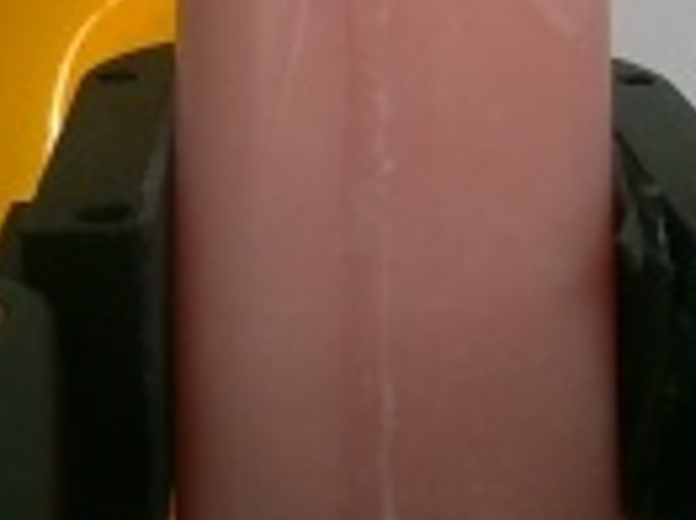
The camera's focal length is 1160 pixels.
Who's closer to the camera, the spot at pixel column 448, row 145 or the yellow dish at column 18, row 34?
the spot at pixel column 448, row 145
Who's closer to the camera, the spot at pixel column 523, row 246 or the spot at pixel column 66, row 29?
the spot at pixel column 523, row 246
Could you estimate how far the pink sausage at column 390, row 193 is from the camera (cm)?
7.9cm
How much distance separates the camera from the spot at pixel column 379, row 124 (cm)?
7.9cm
Based on this photo, what's the distance between the yellow dish at column 18, row 34 and the pink sausage at column 390, row 193 (cm)?
8.4cm
camera to the spot at pixel column 316, row 257 distance pls
Give it in cm.
7.9cm
